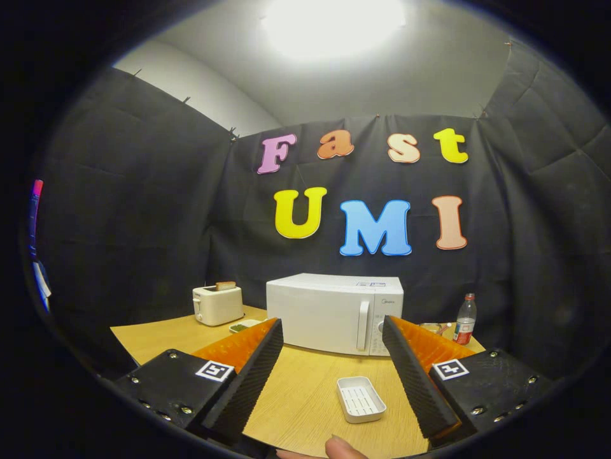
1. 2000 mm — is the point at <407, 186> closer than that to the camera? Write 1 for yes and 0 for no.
1
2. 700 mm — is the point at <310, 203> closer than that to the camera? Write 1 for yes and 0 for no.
0
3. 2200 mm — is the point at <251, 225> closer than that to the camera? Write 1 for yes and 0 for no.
1
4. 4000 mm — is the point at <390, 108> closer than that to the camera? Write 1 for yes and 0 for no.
1
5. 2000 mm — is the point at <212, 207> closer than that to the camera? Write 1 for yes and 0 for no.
1
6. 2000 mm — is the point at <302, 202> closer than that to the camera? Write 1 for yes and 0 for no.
1
